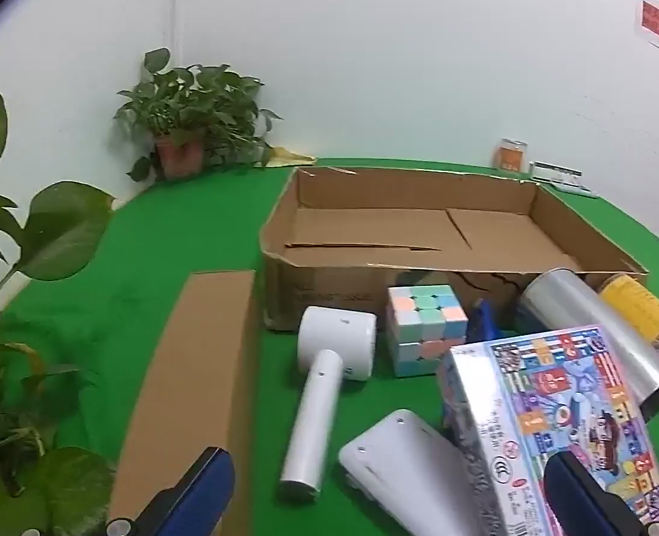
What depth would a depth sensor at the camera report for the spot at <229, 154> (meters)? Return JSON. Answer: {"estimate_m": 0.898}
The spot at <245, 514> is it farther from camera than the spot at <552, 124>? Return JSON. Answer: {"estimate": false}
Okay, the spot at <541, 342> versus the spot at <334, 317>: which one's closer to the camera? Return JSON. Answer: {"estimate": "spot at <541, 342>"}
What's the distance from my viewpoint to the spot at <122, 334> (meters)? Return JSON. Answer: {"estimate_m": 0.331}
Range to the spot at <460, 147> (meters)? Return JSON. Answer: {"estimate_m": 0.963}
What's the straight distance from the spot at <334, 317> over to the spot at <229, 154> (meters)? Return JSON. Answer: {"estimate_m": 0.784}
